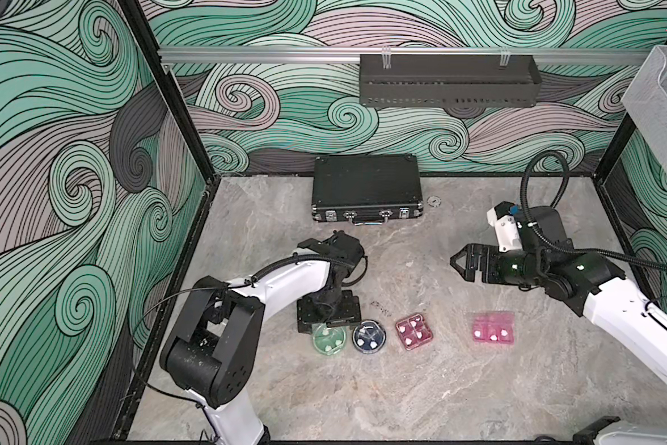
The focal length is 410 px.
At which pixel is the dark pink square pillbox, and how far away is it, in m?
(413, 331), 0.908 m
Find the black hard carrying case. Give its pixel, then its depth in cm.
(374, 190), 113.1 cm
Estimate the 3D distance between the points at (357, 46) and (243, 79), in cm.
30.5
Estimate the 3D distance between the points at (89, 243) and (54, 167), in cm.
16.3
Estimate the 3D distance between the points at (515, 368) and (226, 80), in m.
0.963
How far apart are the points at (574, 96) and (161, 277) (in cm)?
115.2
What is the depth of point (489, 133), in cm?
118.2
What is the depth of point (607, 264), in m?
0.567
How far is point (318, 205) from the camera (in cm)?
108.2
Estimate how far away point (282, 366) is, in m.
0.874
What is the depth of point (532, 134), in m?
1.184
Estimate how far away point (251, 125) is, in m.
1.162
